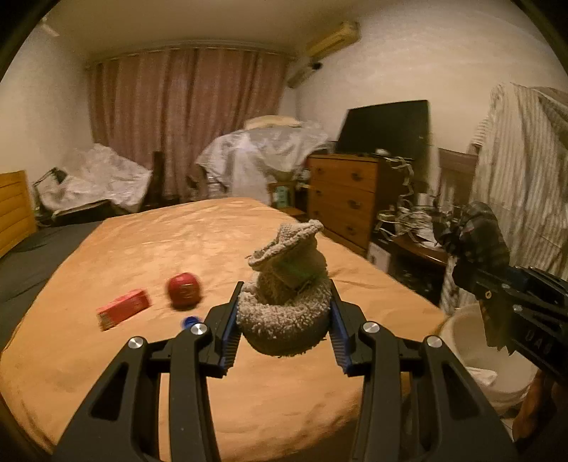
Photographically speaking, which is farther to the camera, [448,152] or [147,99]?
[147,99]

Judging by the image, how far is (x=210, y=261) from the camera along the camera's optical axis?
618 mm

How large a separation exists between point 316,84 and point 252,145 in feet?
4.023

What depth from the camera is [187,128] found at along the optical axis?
7.098ft

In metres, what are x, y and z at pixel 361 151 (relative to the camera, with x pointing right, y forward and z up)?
(0.588, 1.573, 0.660)

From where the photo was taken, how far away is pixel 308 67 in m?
2.182

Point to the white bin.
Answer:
(472, 341)

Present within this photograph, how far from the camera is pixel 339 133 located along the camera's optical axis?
2.031 meters

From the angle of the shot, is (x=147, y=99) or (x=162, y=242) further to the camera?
(x=147, y=99)

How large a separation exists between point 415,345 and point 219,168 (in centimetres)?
229.6

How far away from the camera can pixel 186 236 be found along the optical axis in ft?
2.660

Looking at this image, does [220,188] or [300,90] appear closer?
[220,188]

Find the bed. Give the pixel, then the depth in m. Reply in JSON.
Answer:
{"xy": [178, 256], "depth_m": 0.642}

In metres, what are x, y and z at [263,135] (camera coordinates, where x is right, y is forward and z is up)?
(-0.246, 2.097, 1.027)

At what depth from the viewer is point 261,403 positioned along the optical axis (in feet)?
0.743

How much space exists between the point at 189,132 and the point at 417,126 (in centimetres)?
233.8

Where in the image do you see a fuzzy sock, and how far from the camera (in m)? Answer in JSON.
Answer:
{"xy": [286, 302], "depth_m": 0.097}

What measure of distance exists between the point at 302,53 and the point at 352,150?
6.260 ft

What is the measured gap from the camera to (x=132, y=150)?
6.433ft

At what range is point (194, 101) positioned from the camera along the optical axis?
6.818 ft
